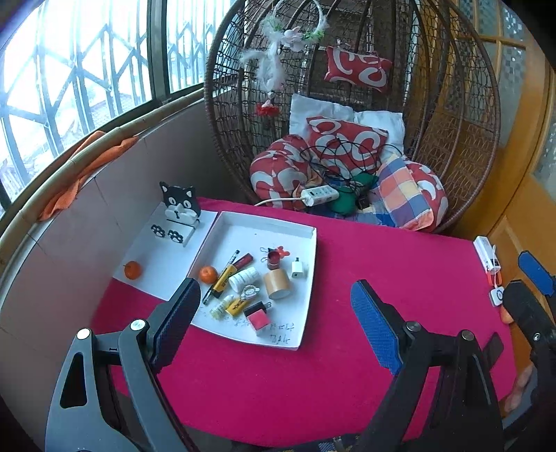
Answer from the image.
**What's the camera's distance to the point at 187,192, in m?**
0.500 m

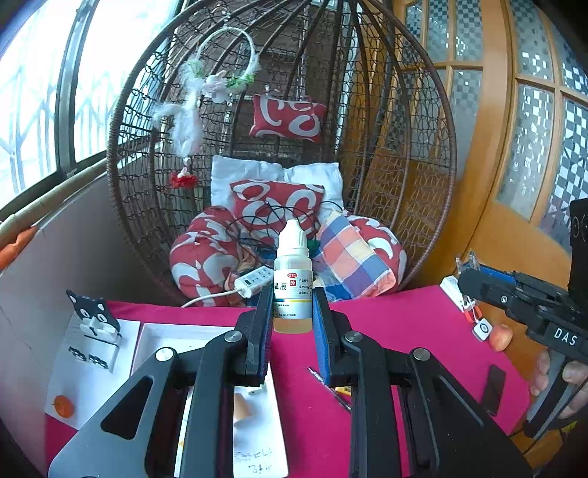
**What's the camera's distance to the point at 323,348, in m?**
0.076 m

